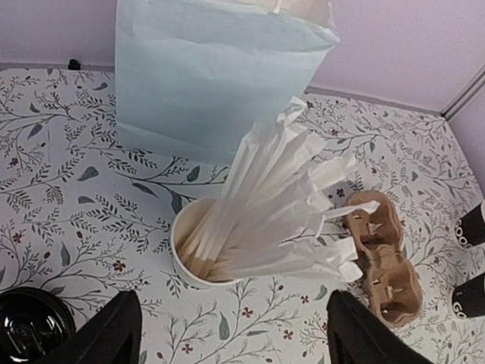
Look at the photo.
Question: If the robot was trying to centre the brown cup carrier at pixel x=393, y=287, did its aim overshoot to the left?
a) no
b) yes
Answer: b

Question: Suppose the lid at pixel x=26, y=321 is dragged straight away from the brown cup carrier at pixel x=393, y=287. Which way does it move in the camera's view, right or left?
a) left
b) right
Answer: a

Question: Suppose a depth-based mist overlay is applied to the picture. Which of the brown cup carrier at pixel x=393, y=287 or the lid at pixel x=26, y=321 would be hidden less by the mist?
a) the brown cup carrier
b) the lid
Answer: b

